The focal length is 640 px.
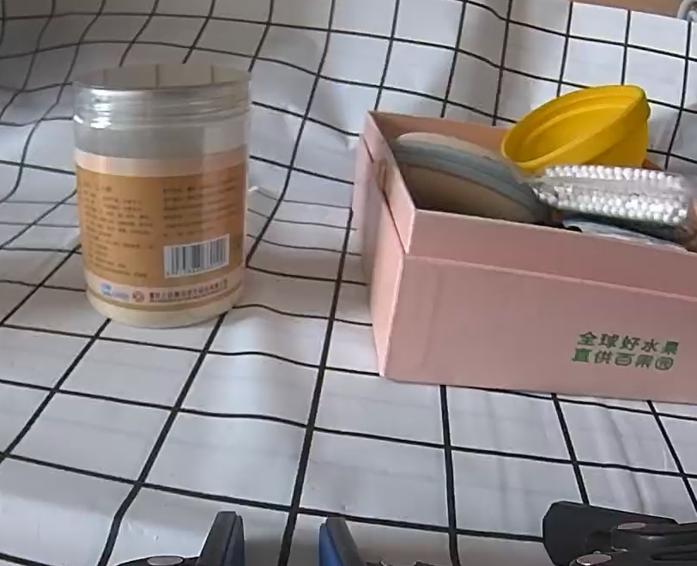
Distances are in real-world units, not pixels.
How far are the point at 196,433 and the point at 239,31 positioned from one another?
353mm

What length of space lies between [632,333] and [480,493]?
0.095 m

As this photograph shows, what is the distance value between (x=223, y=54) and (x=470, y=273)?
0.307 metres

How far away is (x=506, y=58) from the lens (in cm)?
45.7

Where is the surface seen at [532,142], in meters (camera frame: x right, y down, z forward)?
(0.114, -0.089, 0.378)

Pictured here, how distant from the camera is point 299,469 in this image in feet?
0.631

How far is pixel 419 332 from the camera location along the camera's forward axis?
232 millimetres

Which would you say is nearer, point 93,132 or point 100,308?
point 93,132

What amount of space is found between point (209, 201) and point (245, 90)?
0.152ft

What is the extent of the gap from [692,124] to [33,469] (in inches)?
18.34

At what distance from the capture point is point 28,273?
29.5 centimetres

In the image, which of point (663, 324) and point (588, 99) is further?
point (588, 99)

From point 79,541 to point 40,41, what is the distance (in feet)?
1.484

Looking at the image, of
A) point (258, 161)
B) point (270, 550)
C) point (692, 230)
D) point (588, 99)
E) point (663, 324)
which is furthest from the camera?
point (258, 161)

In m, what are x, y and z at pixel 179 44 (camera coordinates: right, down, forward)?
(-0.120, -0.182, 0.445)

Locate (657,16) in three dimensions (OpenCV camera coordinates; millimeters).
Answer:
(228, -202, 404)

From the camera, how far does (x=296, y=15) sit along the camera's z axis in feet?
1.498

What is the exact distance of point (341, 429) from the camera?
0.213 m

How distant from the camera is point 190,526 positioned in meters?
0.163

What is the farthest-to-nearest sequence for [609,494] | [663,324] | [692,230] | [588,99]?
[588,99] → [692,230] → [663,324] → [609,494]

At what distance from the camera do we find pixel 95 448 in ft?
0.616

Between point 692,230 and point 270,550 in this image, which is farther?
point 692,230

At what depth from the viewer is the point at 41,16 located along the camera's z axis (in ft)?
1.534
